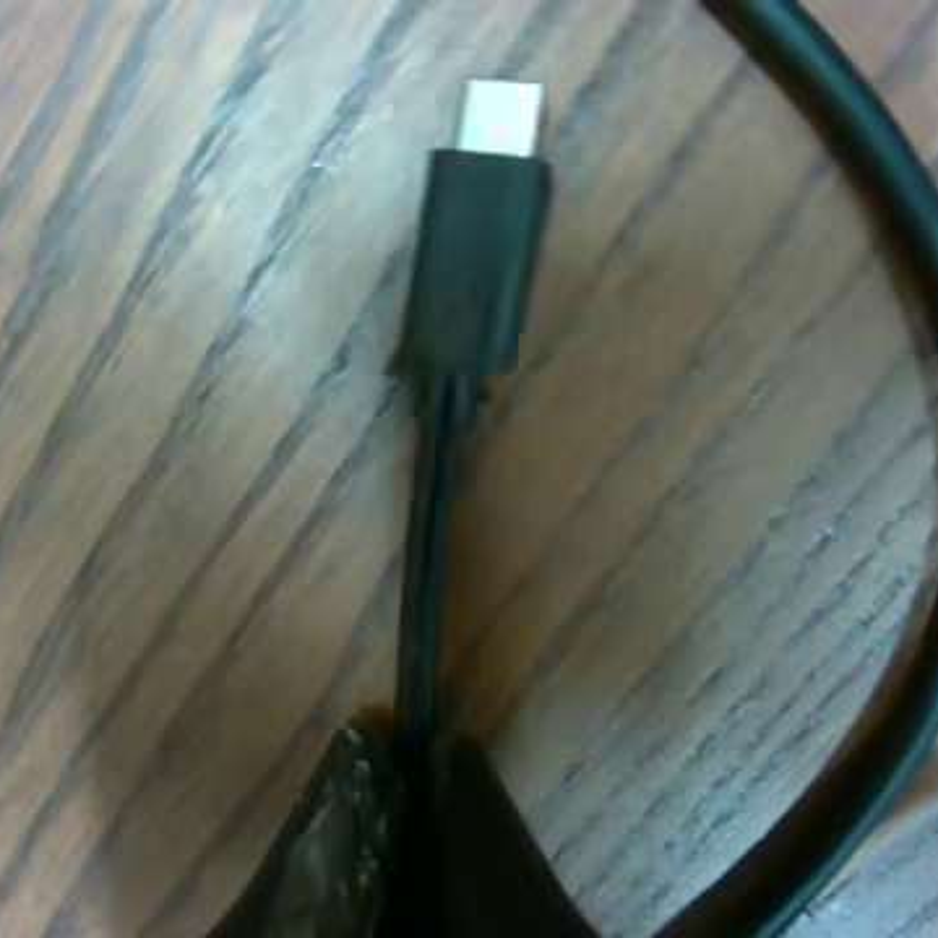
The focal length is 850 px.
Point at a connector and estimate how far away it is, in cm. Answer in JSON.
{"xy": [491, 178], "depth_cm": 8.4}
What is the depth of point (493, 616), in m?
0.10
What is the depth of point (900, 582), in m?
0.09
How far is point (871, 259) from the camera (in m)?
0.09
